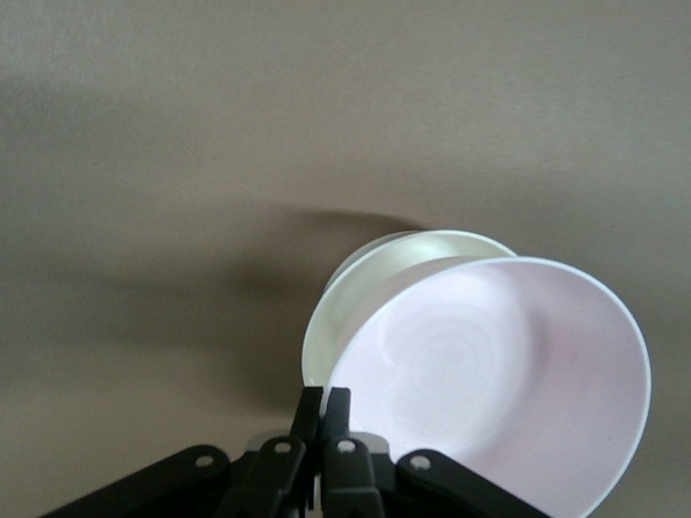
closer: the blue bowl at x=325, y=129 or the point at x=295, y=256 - No blue bowl in view
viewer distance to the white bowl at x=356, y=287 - 0.20 meters
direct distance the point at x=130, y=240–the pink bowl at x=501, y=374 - 0.18 meters
